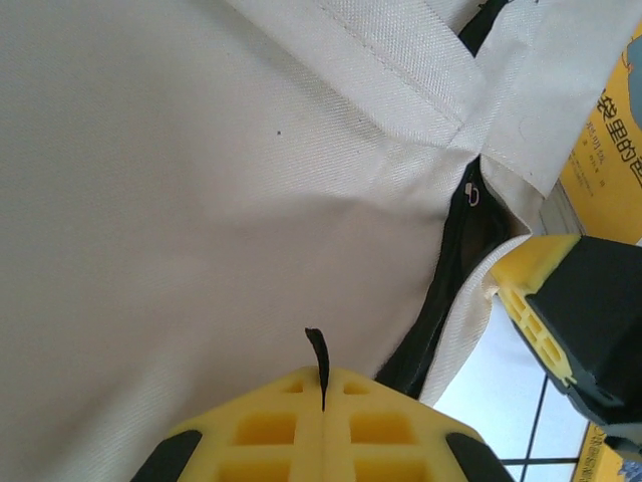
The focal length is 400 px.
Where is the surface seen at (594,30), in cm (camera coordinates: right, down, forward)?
(12.7, -9.8, 18.1)

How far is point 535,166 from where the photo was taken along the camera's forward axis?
18.5 cm

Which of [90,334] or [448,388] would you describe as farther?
[448,388]

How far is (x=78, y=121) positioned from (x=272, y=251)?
8.0 cm

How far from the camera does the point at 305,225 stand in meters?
0.16

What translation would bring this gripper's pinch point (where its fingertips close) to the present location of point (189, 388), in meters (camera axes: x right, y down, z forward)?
(-0.051, 0.021, 0.056)

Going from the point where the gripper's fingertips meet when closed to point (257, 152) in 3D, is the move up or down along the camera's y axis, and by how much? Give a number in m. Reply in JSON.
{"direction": "up", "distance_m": 0.069}

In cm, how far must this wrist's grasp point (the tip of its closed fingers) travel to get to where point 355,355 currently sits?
8.8

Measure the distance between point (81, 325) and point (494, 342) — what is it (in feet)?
0.68

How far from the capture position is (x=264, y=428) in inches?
2.87

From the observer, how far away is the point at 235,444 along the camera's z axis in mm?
65

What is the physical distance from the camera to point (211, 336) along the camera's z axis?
0.15 metres

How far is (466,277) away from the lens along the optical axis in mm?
182

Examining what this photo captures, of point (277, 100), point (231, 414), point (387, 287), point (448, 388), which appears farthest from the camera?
point (448, 388)

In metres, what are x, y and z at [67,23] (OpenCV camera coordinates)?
(-0.075, -0.066, 0.118)

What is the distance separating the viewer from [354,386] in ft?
0.27

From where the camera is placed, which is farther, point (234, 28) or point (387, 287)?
point (387, 287)

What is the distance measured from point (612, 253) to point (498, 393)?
0.12m

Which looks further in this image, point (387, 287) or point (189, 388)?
point (387, 287)

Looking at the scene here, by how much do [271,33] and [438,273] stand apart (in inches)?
4.89

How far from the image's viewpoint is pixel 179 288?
0.15m

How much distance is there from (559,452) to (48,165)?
330 millimetres

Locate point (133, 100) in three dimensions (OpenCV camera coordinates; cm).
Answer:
(-6.2, -4.8, 13.2)

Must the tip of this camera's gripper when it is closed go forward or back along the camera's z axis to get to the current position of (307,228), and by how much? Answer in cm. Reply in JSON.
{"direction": "forward", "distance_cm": 7.0}

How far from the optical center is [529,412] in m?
0.25

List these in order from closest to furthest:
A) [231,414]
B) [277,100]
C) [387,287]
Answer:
1. [231,414]
2. [277,100]
3. [387,287]
